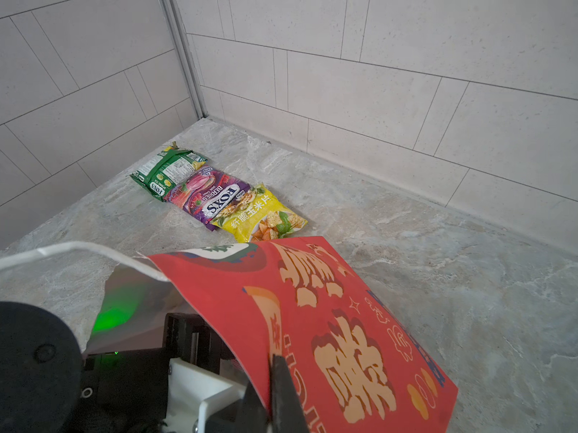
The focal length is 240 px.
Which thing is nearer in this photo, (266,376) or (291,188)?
(266,376)

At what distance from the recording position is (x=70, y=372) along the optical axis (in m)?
0.085

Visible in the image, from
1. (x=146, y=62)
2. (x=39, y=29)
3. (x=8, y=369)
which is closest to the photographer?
(x=8, y=369)

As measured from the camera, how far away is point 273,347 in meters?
0.091

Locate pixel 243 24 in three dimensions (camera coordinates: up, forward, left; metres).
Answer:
(0.401, 0.565, 0.105)

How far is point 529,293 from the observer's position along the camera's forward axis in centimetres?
39.1

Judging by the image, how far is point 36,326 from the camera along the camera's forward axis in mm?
88

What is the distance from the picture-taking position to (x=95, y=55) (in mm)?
555

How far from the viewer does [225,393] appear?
0.107m

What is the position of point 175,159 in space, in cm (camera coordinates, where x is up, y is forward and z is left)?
(13.2, 59.6, 28.8)

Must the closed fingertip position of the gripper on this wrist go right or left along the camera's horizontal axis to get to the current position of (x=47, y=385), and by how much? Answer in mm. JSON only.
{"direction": "left", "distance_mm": 82}

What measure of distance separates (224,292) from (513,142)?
0.506m

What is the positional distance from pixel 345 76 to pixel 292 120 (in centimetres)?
17.4

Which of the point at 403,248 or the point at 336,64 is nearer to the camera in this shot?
the point at 403,248

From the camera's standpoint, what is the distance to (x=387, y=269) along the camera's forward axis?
1.379 feet

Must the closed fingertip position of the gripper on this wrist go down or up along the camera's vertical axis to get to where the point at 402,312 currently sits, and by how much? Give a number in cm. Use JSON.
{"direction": "down", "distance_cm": 8.1}

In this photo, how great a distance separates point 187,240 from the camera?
47.5 centimetres

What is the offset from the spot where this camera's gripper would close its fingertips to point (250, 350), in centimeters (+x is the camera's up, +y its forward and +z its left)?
(1.2, -0.8, 0.5)

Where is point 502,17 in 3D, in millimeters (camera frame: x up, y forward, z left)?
(234, 349, -268)

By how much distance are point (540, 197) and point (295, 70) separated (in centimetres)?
49.6

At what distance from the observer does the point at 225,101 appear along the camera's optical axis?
29.38 inches

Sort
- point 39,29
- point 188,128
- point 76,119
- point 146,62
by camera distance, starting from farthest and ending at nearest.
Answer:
point 188,128
point 146,62
point 76,119
point 39,29

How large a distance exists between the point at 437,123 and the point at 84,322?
686mm

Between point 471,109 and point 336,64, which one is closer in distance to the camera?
point 471,109

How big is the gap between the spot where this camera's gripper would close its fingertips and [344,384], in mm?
66

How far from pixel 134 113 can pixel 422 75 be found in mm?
696

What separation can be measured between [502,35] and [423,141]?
0.161m
